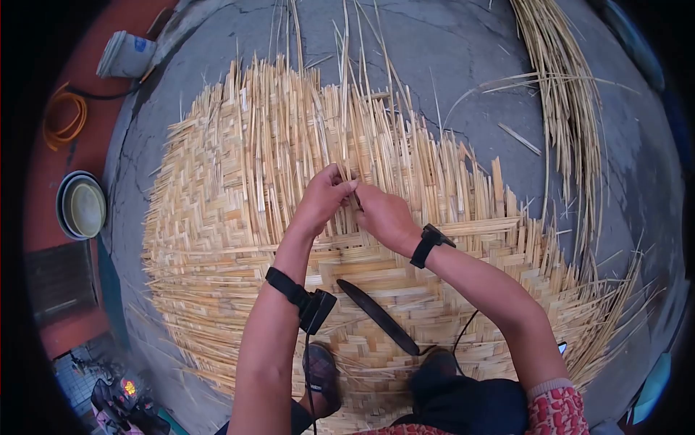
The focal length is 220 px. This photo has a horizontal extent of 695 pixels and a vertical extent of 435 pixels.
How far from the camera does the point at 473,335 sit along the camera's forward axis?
1.446 feet

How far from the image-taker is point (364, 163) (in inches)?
17.35

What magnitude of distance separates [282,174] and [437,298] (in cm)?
43.2

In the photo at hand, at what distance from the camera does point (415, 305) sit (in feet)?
1.469

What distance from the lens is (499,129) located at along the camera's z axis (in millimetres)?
397

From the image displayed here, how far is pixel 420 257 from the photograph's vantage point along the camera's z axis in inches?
12.81

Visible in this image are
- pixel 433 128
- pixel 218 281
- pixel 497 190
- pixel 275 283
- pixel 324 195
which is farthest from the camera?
pixel 218 281

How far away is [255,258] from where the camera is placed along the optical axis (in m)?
0.493

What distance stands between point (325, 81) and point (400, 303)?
541 millimetres

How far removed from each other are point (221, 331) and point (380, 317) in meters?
0.525

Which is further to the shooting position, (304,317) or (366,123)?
(366,123)

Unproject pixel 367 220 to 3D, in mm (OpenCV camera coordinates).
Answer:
(9, -14, 373)

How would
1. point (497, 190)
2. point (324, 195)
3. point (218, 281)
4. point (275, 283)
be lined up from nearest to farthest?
point (275, 283) → point (324, 195) → point (497, 190) → point (218, 281)

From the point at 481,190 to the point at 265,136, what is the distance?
49.6cm

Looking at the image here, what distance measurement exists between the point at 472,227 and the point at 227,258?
61.6 cm

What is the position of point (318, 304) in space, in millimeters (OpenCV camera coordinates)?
(-63, 108, 305)

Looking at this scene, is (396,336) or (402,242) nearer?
(402,242)

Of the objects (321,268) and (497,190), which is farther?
(321,268)

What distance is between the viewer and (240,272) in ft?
1.689

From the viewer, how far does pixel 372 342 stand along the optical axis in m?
0.483

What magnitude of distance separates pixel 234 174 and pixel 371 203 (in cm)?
39.7

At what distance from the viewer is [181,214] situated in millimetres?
560

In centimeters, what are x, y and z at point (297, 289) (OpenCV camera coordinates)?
(-8.9, 8.3, 29.0)
